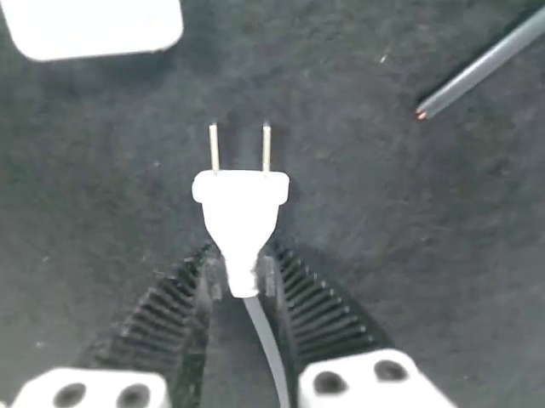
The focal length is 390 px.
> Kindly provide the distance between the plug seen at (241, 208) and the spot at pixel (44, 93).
roughly 5.6 cm
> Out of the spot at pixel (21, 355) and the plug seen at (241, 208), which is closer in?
the plug seen at (241, 208)
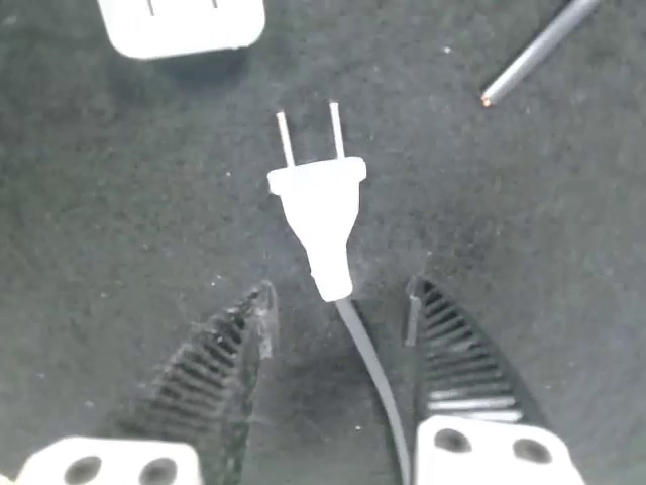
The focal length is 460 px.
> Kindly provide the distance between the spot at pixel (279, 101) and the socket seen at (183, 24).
roughly 3.0 cm
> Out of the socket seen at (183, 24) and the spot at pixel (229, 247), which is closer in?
the socket seen at (183, 24)
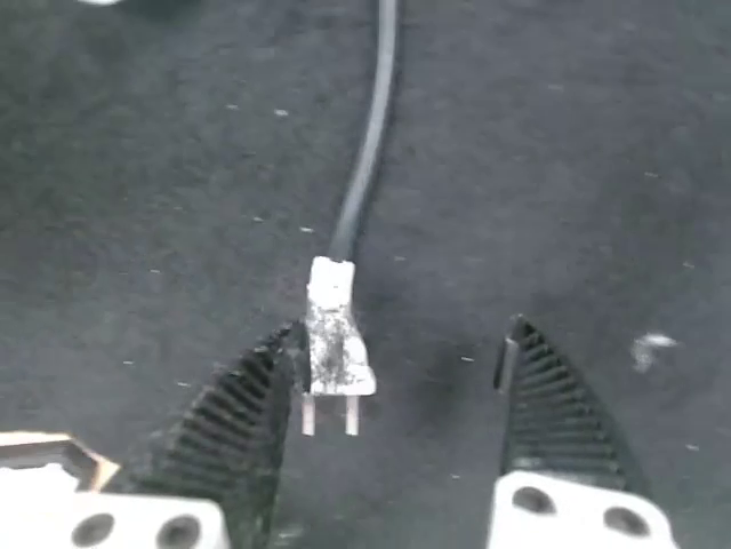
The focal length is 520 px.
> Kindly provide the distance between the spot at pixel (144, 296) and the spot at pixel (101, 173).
roughly 3.5 cm
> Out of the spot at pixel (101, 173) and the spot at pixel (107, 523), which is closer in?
the spot at pixel (107, 523)
